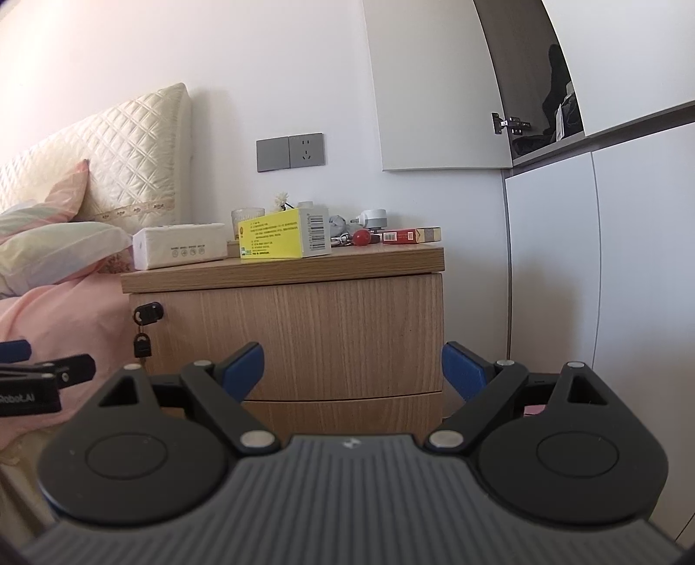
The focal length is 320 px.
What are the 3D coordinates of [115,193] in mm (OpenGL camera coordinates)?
(-590, 189, -627)

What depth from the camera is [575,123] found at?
0.503 metres

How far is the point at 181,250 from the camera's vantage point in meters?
0.417

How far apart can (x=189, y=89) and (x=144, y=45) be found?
312mm

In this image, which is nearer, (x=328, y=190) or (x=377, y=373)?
(x=377, y=373)

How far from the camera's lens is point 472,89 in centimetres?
72.6

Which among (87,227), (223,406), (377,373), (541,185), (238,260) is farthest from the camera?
(541,185)

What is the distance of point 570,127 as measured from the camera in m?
0.522

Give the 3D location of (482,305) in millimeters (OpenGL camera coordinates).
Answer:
(347, -98, -818)

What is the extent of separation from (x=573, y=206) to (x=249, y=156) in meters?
0.754

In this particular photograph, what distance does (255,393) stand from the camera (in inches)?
14.18

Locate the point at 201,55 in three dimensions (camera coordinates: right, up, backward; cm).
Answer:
(-45.1, 63.3, -72.4)

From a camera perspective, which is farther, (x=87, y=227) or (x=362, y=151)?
(x=362, y=151)

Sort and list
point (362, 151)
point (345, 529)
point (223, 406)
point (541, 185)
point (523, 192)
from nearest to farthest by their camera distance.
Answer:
point (345, 529), point (223, 406), point (541, 185), point (523, 192), point (362, 151)

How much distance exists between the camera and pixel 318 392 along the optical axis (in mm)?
358

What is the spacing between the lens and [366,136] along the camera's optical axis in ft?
2.518

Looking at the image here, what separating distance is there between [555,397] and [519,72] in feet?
3.221

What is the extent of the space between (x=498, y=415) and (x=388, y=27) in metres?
0.951

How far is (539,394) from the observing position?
0.078 meters

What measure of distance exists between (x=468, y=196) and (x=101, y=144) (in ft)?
3.279

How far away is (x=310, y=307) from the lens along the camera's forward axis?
34.7 cm

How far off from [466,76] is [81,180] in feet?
3.498

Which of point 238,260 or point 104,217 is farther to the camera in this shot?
point 104,217
